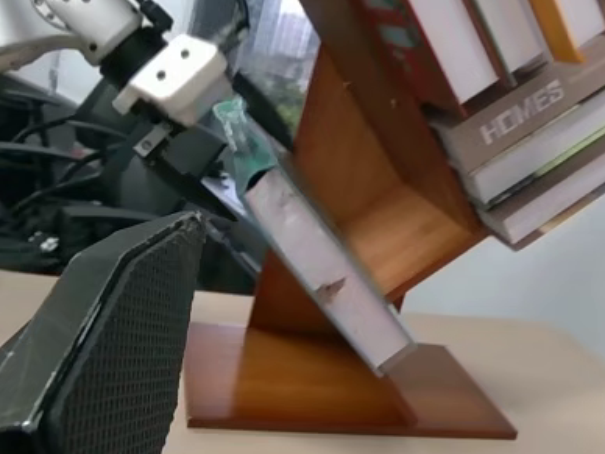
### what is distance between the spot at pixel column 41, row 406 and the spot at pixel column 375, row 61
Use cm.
~40.4 cm

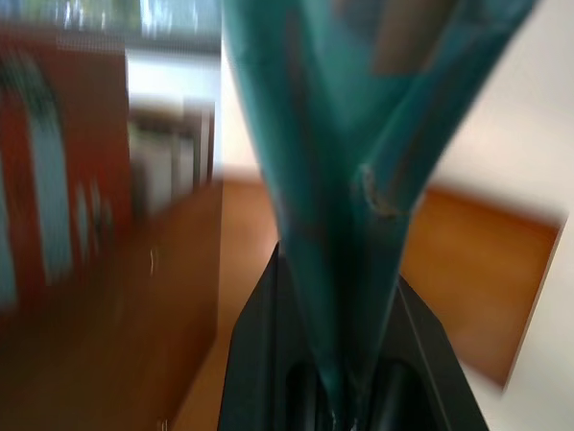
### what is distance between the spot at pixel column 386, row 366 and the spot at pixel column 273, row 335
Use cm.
~2.0 cm

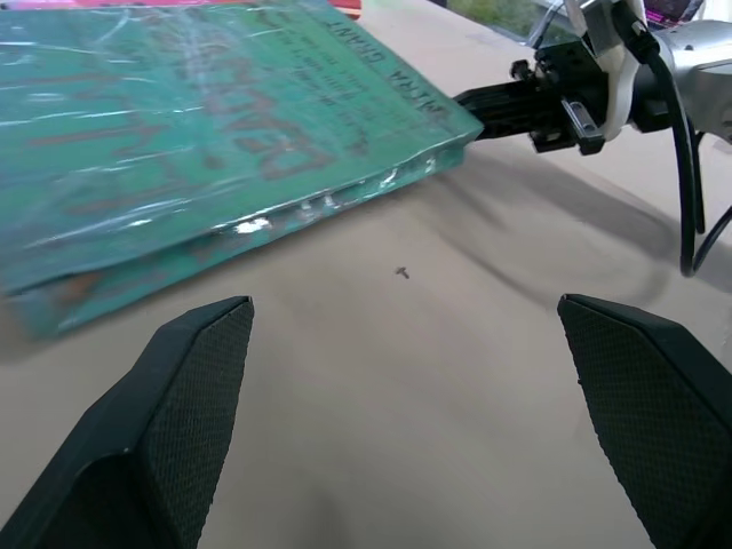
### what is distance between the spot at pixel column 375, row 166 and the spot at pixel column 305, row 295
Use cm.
~7.8 cm

